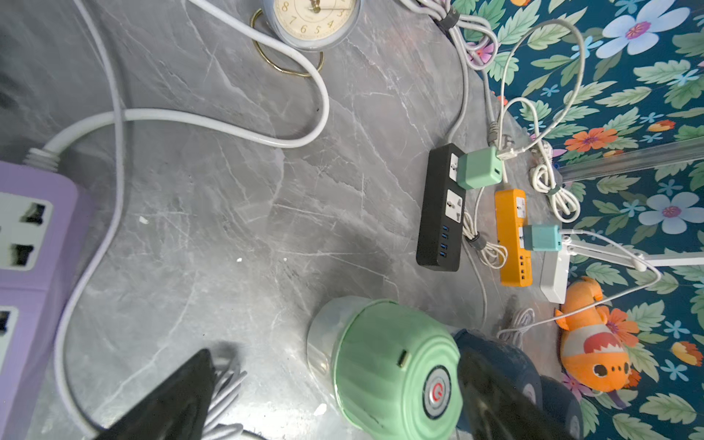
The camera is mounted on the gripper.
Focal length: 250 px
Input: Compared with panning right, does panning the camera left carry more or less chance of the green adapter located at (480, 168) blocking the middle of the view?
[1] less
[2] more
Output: [1]
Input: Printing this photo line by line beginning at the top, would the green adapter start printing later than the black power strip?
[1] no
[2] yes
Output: [1]
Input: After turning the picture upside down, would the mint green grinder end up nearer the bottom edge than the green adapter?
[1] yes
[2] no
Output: [2]
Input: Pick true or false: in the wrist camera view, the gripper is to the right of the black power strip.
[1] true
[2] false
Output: [2]
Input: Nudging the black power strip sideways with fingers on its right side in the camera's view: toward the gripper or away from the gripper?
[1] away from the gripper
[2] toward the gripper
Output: [2]
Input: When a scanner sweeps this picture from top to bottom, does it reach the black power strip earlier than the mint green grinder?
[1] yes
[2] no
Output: [1]
